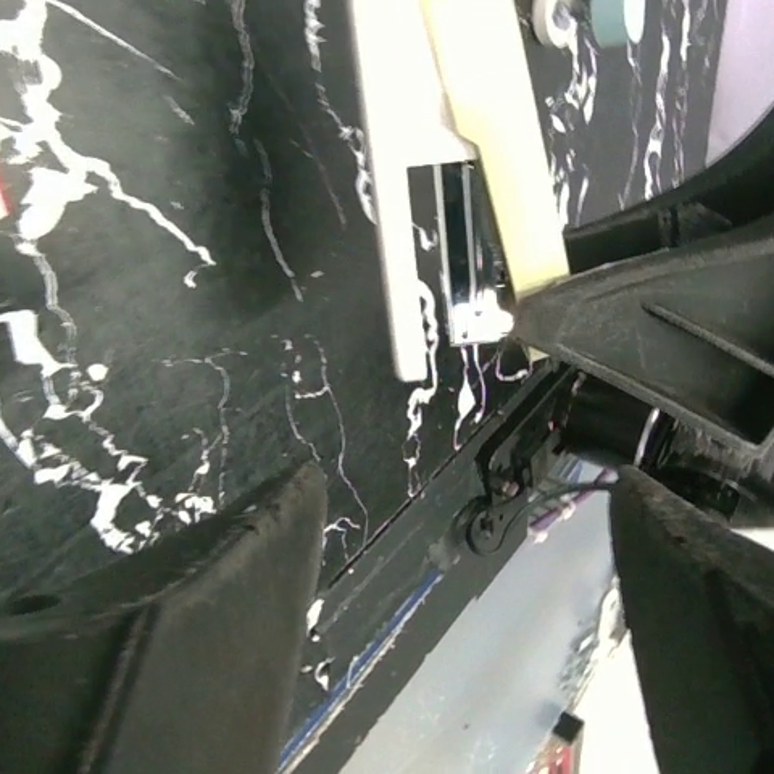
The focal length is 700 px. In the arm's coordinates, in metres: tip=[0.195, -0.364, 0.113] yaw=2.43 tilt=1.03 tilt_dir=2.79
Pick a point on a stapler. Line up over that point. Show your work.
Stapler: at (445, 92)
Spot straight below the gripper: (164, 351)
Error right in the image: about 0.051 m
Error up in the image: about 0.066 m
Image right, in the arm's axes = (cos(yaw), sin(yaw)) = (cos(2.43), sin(2.43)) = (-0.757, 0.653)
Image up, in the arm's axes = (-sin(yaw), cos(yaw)) = (-0.653, -0.757)
Move = error right * image right + error up * image up = 0.051 * (-0.757, 0.653) + 0.066 * (-0.653, -0.757) = (-0.082, -0.017) m
New position = tip + move = (0.195, -0.364) + (-0.082, -0.017) = (0.113, -0.381) m
Length of the move = sqrt((-0.082)^2 + (-0.017)^2) = 0.084 m
Lined up before moving (within 0.02 m)? 0.084 >= 0.02, so no
